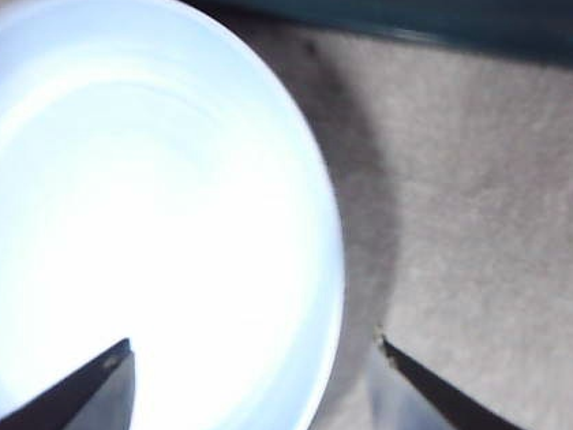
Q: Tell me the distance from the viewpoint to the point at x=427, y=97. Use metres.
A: 0.206m
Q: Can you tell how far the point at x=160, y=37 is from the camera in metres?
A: 0.215m
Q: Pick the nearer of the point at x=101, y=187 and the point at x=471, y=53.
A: the point at x=471, y=53
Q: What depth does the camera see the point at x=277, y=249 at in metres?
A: 0.219m
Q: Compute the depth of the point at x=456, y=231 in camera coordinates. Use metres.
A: 0.201m
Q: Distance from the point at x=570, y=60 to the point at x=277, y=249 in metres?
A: 0.108m
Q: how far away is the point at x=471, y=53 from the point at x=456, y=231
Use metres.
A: 0.057m
